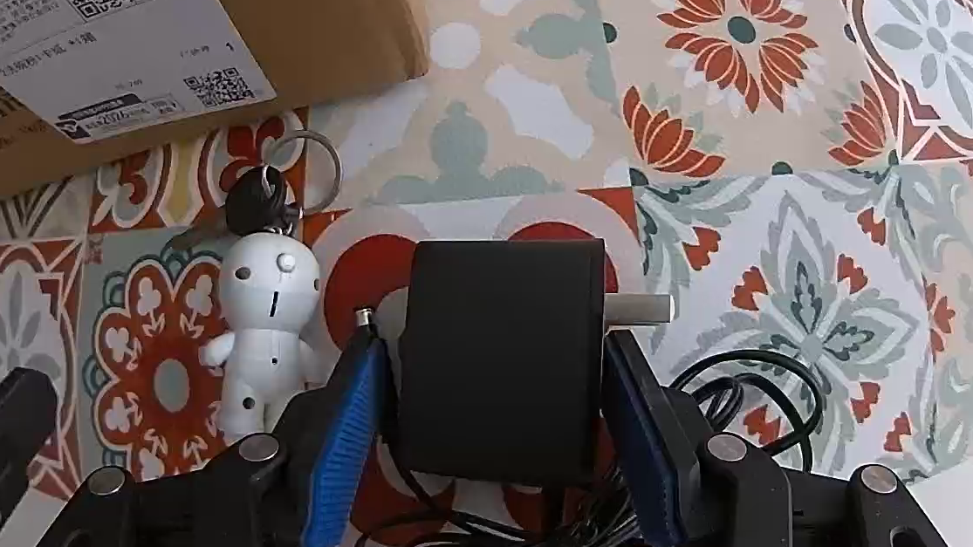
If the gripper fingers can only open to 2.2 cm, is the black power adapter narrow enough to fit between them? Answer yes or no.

no

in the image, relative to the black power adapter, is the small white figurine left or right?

left

